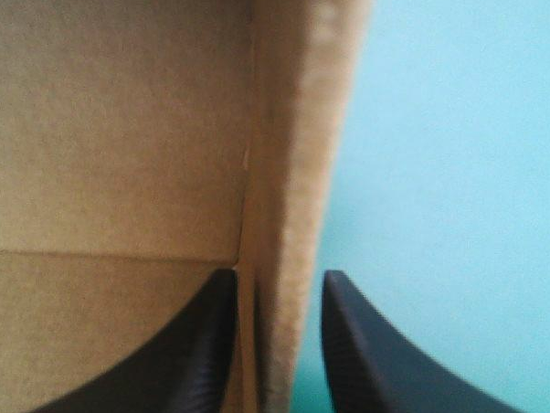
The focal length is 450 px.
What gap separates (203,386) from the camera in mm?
79

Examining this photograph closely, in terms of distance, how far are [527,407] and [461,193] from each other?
0.116 meters

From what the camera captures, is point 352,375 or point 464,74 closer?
point 352,375

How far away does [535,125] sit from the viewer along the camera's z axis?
0.719ft

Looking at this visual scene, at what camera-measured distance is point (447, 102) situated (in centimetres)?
21.5

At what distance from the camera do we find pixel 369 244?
0.221m

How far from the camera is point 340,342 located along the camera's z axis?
3.90 inches

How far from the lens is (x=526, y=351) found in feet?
0.763

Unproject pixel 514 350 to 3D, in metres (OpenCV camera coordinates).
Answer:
(0.120, 0.072, 0.232)

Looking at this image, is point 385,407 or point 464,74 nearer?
point 385,407

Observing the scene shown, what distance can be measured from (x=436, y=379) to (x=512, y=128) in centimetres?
18.2

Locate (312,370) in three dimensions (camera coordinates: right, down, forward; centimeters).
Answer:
(1.8, 7.9, 22.5)

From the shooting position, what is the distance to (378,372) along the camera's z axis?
0.075 meters

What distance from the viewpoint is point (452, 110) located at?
21.6 centimetres

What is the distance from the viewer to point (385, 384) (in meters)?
0.072

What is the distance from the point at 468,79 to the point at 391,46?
4.0cm

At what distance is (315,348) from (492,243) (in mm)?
101

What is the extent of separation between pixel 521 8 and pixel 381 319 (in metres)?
0.191

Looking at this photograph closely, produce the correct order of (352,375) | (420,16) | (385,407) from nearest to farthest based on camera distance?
(385,407), (352,375), (420,16)

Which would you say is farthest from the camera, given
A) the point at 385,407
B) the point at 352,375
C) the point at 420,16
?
the point at 420,16

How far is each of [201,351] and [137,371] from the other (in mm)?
12

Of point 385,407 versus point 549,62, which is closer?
point 385,407

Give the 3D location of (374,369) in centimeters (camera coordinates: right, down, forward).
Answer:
(1.6, 2.7, 7.6)
